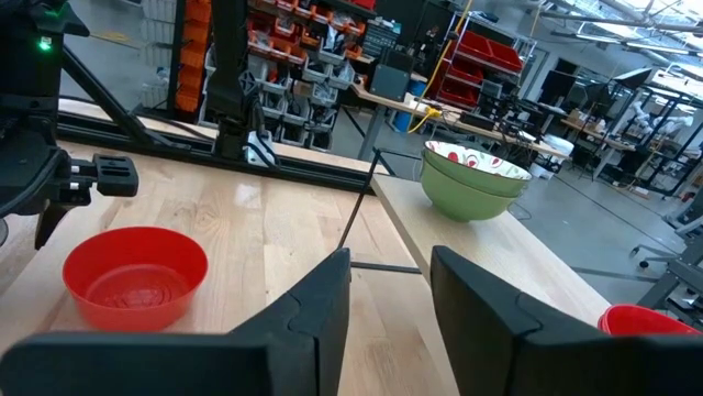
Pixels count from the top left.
Prompt: Tell me whether the red mini bowl at x=135, y=270 is left or right of the end effector.
(A) right (B) left
Response: (B) left

Prompt: Tell me whether the patterned bowl at x=509, y=179 is left or right of the end effector.
(A) left (B) right
Response: (B) right

Prompt: Which one, up or down in the camera frame, makes the tool point straight at the red mini bowl at x=135, y=270?
(A) down (B) up
Response: (A) down

Prompt: Still short of the red mini bowl at x=135, y=270 after the jaws advance 500 millimetres straight ahead?
(A) No (B) Yes
Response: (A) No

